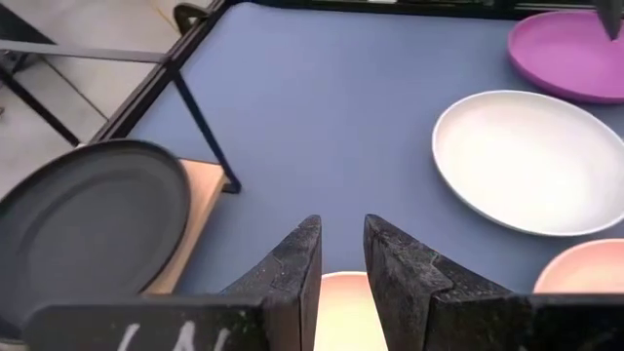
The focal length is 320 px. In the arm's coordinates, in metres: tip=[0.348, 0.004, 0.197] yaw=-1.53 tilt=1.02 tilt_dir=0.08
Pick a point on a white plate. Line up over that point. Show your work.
White plate: at (529, 155)
Going straight down, the gripper lands at: (342, 347)
Error right in the image ≈ 0.222 m
Error up in the image ≈ 0.188 m
Image right, in the arm's axes = (cos(yaw), sin(yaw)) = (cos(-1.53), sin(-1.53)) = (0.041, -0.999)
Image up, in the arm's axes = (-sin(yaw), cos(yaw)) = (0.999, 0.041)
Move = error right · image right + error up · image up = 0.222 · (0.041, -0.999) + 0.188 · (0.999, 0.041) = (0.197, -0.214) m
New position = tip + move = (0.348, 0.004) + (0.197, -0.214) = (0.545, -0.210) m
Length of the move = √(0.197² + (-0.214)²) = 0.291 m
Lined up before the move (within 0.02 m)? 0.291 ≥ 0.02, so no
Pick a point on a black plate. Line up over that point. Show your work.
Black plate: at (94, 214)
Going straight down, the gripper lands at: (342, 347)
Error right in the image ≈ -0.236 m
Error up in the image ≈ 0.110 m
Image right, in the arm's axes = (cos(yaw), sin(yaw)) = (cos(-1.53), sin(-1.53)) = (0.041, -0.999)
Image up, in the arm's axes = (-sin(yaw), cos(yaw)) = (0.999, 0.041)
Move = error right · image right + error up · image up = -0.236 · (0.041, -0.999) + 0.110 · (0.999, 0.041) = (0.100, 0.240) m
New position = tip + move = (0.348, 0.004) + (0.100, 0.240) = (0.448, 0.244) m
Length of the move = √(0.100² + 0.240²) = 0.260 m
Lined up before the move (within 0.02 m)? 0.260 ≥ 0.02, so no
